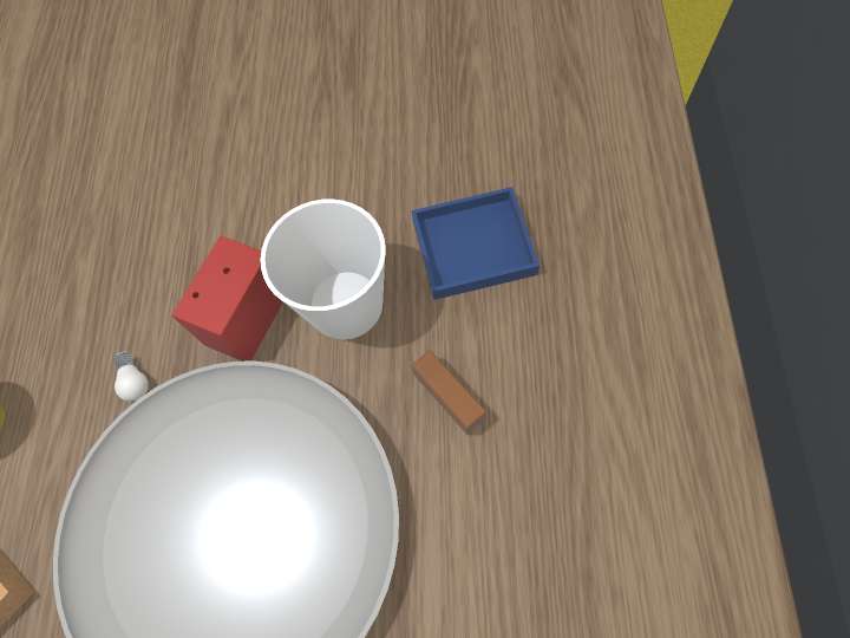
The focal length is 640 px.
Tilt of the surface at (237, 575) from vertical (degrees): 90°
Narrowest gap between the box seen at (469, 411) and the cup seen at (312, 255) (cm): 4 centimetres
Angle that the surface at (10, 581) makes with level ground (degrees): 90°
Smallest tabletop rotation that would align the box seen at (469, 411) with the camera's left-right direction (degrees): 50°
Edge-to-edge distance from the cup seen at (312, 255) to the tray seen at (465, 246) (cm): 3 centimetres
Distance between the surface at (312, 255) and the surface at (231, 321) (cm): 8 centimetres
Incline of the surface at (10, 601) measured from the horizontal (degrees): 90°
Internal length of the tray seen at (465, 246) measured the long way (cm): 7 centimetres
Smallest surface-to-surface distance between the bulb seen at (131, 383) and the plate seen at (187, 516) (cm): 1 centimetre
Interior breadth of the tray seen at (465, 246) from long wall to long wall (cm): 6 centimetres
